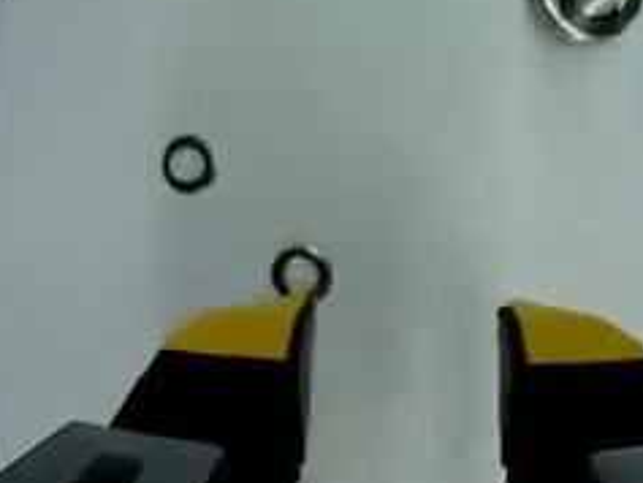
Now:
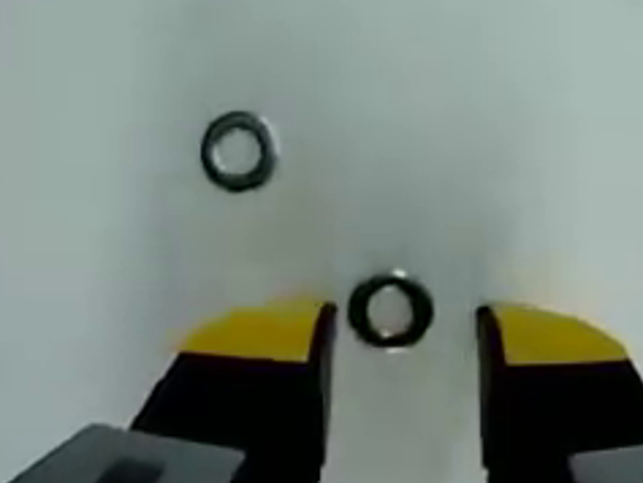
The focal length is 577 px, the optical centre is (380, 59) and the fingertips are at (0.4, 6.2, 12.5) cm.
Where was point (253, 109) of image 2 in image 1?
[198, 132]
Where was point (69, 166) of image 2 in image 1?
[70, 183]
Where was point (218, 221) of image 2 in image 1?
[180, 218]
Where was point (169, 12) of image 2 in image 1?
[134, 61]
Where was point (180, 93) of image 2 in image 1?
[146, 123]
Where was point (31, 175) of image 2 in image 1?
[41, 191]
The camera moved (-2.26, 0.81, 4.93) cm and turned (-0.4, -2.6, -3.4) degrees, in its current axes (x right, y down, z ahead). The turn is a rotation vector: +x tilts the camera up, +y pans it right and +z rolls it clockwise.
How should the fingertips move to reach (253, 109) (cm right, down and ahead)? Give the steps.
Same point in image 1: (198, 132)
Lens distortion: too large to triangulate
Depth: about 13.7 cm
Right of the camera = (x - centre x) * depth / focal length = (253 - 380) * 13.7 / 577 = -3.0 cm
Down from the camera = (y - centre y) * depth / focal length = (109 - 59) * 13.7 / 577 = 1.2 cm
From the fingertips = (right, down, depth) - fingertips = (-3.0, 1.2, 13.7) - (0.4, 6.2, 12.5) = (-3.4, -5.0, 1.2) cm
Between the fingers? no
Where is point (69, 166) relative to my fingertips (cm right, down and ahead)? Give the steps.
Same point in image 1: (70, 183)
Lens distortion: too large to triangulate
Depth: about 13.5 cm
Right of the camera: about -8.2 cm
Down from the camera: about 2.9 cm
From the fingertips = (right, down, depth) - fingertips = (-8.2, 2.9, 13.5) - (0.4, 6.2, 12.5) = (-8.6, -3.3, 1.0) cm
Between the fingers? no
